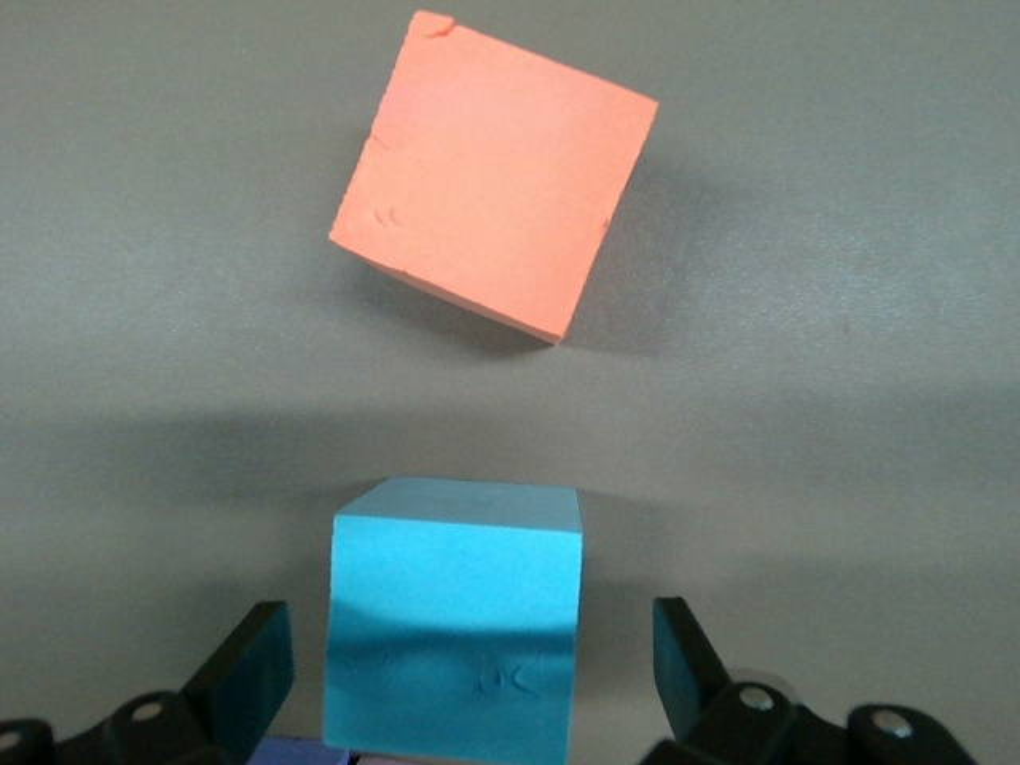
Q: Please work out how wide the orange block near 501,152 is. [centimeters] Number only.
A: 6.1
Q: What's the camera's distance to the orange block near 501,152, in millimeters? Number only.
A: 144
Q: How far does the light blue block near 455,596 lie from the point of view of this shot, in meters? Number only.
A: 0.148
